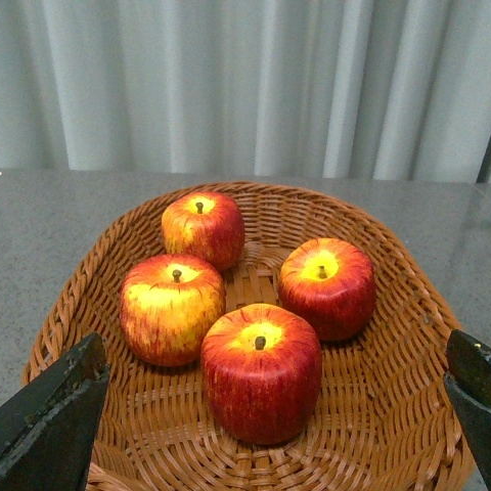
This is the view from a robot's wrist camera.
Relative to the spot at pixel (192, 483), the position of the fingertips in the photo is higher.
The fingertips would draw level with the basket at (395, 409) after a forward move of 77 mm.
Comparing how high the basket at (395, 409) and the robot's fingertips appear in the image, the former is lower.
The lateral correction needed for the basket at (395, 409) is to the right.
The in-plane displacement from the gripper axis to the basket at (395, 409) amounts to 84 mm right and 124 mm down.
